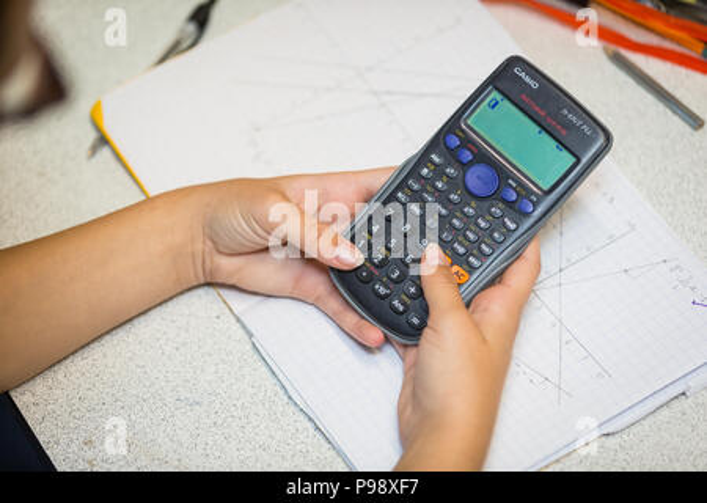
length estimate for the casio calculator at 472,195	162 mm
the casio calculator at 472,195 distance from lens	517 mm
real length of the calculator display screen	58 mm
